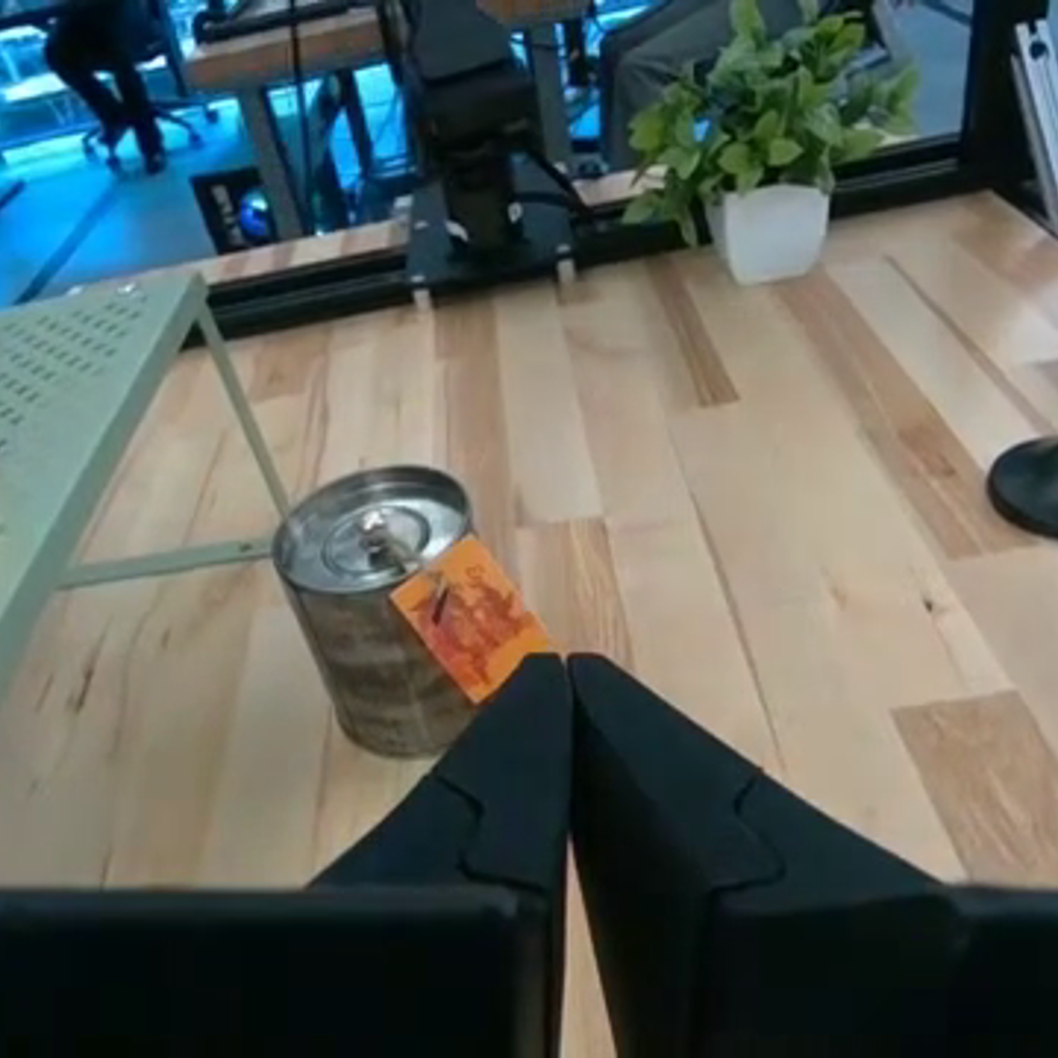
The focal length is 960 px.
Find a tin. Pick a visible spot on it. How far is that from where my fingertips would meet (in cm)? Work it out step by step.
Where the fingertips would meet: pixel (570, 706), depth ≈ 11.0 cm
Tin: pixel (389, 612), depth ≈ 33.1 cm
Ahead = object depth − fingertip depth = 33.1 − 11.0 = 22.1 cm
Right of the fingertips ≈ -4.2 cm
Down from the fingertips ≈ 0.6 cm
Total distance = √(ahead² + right² + down²) = √(22.1² + (-4.2)² + 0.6²) = 22.5 cm
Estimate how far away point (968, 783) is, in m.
0.325
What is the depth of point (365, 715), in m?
0.373
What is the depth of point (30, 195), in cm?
414.8
